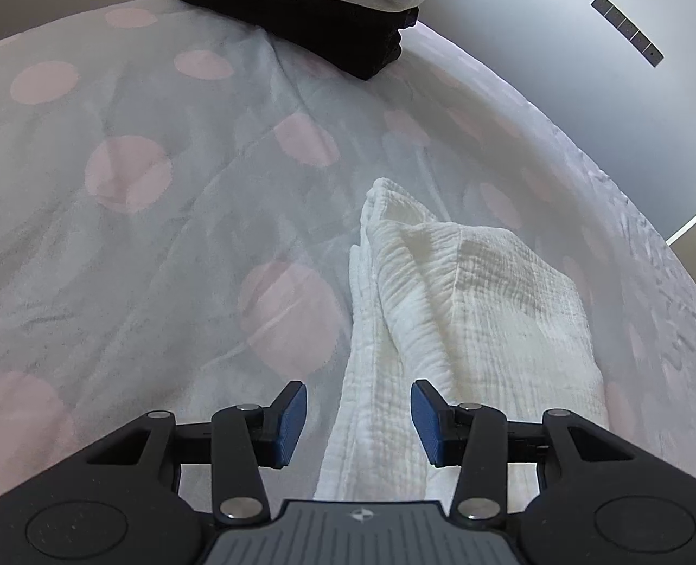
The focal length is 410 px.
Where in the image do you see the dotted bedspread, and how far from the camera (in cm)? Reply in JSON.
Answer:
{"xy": [115, 176], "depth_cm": 24.1}

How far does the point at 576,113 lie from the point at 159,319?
81.39 inches

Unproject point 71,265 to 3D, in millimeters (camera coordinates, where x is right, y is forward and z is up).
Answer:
(-159, 193, 11)

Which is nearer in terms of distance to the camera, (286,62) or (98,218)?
(98,218)

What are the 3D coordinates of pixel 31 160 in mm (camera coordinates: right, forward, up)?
(-224, 211, 88)

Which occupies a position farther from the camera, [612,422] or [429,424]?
[612,422]

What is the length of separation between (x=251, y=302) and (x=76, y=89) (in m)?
0.258

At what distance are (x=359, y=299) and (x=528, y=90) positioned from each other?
190.8 centimetres

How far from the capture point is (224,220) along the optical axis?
267 mm

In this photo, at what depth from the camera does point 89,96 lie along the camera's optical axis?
26.9 centimetres

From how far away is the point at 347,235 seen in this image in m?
0.316

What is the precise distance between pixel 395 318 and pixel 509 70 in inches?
74.90

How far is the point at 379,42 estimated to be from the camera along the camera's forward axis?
47.5 cm

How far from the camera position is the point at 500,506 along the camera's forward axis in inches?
2.32

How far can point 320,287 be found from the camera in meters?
0.272

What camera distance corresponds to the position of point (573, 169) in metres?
0.850

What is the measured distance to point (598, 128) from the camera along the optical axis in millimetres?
1626

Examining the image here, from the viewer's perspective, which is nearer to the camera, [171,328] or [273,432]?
[273,432]
